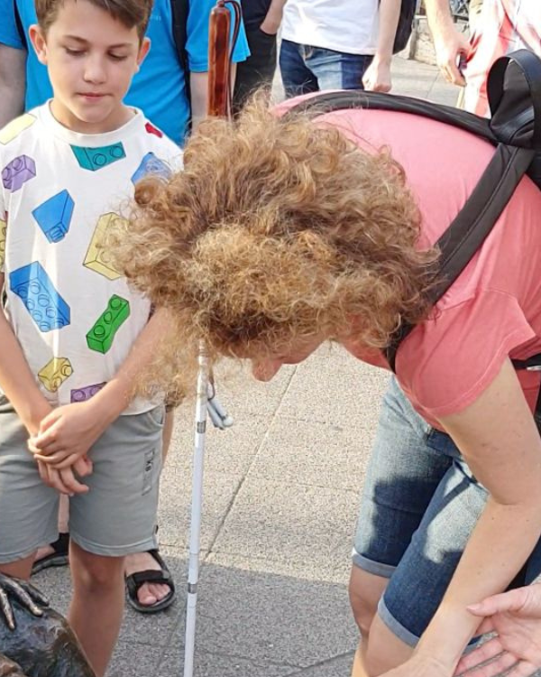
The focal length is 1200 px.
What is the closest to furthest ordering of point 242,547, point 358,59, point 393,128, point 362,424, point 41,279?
point 393,128 < point 41,279 < point 242,547 < point 362,424 < point 358,59

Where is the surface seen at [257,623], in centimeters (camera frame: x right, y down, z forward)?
(-4, 83, 351)

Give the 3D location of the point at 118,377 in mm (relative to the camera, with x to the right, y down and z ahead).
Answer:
(-337, 87, 2668)

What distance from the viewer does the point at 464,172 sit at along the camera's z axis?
1.94 metres

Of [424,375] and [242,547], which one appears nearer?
[424,375]

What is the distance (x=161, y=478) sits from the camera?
4221mm

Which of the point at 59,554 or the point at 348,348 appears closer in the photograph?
the point at 348,348

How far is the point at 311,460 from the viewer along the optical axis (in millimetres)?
4474

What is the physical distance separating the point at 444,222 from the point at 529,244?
183 millimetres

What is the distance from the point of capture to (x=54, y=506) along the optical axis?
2.87m

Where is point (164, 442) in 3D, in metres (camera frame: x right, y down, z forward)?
(-0.33, 0.33, 3.77)

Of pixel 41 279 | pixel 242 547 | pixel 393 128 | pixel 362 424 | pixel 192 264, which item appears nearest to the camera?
pixel 192 264

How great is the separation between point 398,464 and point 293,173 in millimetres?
968

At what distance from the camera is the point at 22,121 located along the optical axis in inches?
109

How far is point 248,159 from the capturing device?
68.4 inches

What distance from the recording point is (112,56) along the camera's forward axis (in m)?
2.75

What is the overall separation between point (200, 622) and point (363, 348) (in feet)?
5.88

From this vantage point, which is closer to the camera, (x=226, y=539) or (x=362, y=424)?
(x=226, y=539)

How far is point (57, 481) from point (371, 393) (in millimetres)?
2555

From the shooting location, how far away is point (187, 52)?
10.9 feet

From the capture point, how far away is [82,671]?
234cm

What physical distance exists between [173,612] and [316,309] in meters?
2.10

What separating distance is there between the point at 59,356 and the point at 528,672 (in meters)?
1.24
